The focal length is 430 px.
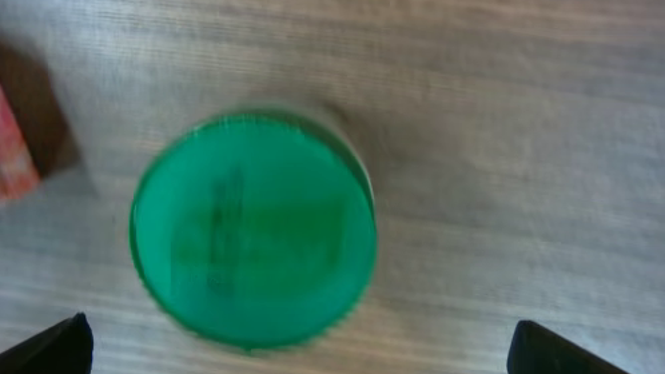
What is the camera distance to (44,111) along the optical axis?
0.612 feet

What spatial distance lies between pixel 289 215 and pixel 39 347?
5.9cm

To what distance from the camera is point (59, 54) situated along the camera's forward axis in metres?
0.179

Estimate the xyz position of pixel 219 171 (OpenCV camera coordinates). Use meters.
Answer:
(-0.028, -0.004, 0.107)

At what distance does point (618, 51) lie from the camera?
0.578ft

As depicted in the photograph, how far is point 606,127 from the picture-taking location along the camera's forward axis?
7.26 inches

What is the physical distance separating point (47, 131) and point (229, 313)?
139 millimetres

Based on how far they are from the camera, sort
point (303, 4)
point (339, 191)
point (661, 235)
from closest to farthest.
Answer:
1. point (339, 191)
2. point (303, 4)
3. point (661, 235)

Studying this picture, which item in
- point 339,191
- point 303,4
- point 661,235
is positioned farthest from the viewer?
point 661,235

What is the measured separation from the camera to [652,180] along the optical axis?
0.190 m

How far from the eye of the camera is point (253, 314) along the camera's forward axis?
4.61 inches

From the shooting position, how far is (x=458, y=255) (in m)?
0.201

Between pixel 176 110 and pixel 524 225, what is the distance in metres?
0.161

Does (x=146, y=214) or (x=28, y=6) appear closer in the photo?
(x=146, y=214)

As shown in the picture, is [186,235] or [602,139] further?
[602,139]

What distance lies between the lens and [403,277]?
0.205 m

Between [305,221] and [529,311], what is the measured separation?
148 millimetres

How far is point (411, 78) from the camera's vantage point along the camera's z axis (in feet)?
0.591

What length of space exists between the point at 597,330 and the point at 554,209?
6.5cm

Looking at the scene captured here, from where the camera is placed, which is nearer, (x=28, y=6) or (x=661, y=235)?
(x=28, y=6)

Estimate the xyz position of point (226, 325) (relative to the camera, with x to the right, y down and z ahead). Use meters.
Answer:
(-0.030, 0.038, 0.118)

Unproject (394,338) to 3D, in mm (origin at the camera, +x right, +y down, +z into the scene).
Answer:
(30, 74, 214)

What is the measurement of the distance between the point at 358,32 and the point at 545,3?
72 mm
